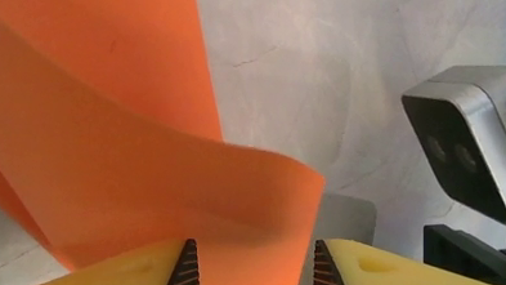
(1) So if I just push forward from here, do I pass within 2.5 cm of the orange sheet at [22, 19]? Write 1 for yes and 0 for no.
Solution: 0
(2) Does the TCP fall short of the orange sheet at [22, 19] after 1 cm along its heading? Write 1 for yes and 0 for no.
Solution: 1
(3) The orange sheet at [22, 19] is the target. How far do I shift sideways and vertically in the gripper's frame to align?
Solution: 4.4 cm left and 4.0 cm up
